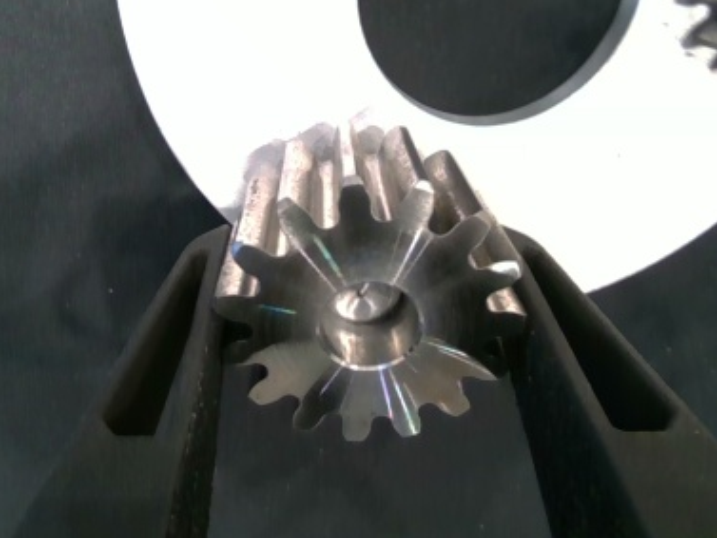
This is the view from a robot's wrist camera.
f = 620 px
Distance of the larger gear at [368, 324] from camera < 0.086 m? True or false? False.
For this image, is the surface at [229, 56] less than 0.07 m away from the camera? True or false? False.
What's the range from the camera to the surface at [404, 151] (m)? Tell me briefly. Depth: 0.105 m.
